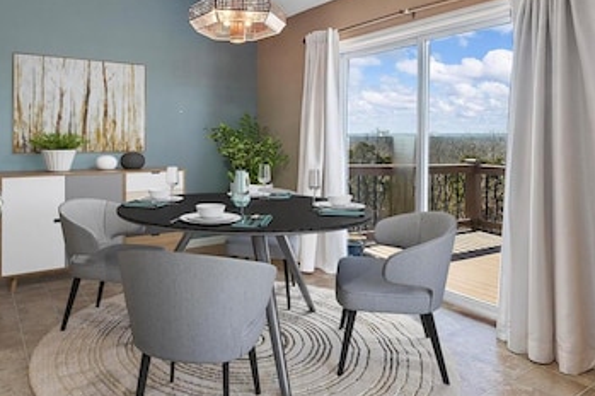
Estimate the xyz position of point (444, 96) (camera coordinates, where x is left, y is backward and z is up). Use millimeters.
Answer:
(-1087, -3402, 793)

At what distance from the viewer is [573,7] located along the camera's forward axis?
7.92 ft

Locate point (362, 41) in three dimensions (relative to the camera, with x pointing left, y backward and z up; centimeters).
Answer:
(-56, -383, 140)

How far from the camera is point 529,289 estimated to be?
271cm

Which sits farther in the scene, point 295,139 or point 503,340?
point 295,139

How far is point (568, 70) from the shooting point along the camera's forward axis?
251 cm

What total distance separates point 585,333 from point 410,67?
208 cm

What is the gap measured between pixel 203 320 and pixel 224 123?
3.47 meters

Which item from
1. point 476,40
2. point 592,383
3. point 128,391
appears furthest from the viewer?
point 476,40

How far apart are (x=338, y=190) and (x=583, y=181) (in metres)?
1.92

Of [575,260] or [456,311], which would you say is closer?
[575,260]

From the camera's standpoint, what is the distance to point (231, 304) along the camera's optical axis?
5.48ft

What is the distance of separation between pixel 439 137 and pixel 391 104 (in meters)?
0.53

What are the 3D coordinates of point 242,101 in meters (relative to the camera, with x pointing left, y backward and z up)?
(0.66, -4.98, 1.15)

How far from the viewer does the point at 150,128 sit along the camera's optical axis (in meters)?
4.34

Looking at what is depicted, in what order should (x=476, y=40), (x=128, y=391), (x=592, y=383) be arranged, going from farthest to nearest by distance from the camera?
(x=476, y=40)
(x=592, y=383)
(x=128, y=391)

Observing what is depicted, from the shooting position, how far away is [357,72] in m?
4.11

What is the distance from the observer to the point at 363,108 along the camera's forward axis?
4.07 meters

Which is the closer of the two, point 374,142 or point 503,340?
point 503,340

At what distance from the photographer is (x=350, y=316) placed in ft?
7.68

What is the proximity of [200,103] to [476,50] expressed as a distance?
9.09 ft

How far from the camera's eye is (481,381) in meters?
2.46

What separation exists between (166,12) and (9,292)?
9.73 feet
